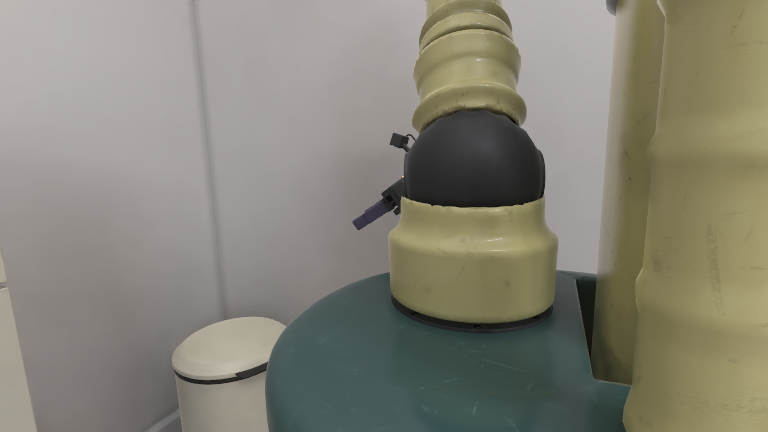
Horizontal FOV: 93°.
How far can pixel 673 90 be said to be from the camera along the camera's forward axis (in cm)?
12.5

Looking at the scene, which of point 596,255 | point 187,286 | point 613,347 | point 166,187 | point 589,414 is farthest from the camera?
point 187,286

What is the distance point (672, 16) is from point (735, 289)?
3.64 inches

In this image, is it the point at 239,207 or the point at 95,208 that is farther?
the point at 239,207

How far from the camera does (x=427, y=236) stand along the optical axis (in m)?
0.277

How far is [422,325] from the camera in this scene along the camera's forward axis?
0.921 ft

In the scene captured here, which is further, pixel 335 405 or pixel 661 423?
pixel 335 405

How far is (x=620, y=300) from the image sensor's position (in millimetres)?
236

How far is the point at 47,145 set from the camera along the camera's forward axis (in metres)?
0.722

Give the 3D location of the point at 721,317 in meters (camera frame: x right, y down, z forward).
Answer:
(0.108, 0.032, 0.118)

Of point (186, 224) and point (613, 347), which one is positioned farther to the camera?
point (186, 224)

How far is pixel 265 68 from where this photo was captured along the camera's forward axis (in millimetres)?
930

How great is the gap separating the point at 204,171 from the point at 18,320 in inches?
20.23

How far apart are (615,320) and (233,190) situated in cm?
99.5

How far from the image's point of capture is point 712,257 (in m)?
0.118

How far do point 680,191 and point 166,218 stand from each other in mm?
1063

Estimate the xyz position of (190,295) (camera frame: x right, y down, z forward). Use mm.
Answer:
(-541, 222, 1029)

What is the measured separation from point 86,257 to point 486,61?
90.0 centimetres

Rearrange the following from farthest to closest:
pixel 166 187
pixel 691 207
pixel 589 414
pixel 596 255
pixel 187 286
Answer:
pixel 187 286
pixel 166 187
pixel 596 255
pixel 589 414
pixel 691 207

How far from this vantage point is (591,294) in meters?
0.379

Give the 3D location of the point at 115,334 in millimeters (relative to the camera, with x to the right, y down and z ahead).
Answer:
(-622, 275, 853)

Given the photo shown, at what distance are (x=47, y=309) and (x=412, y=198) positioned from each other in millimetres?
844

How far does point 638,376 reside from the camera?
0.481ft
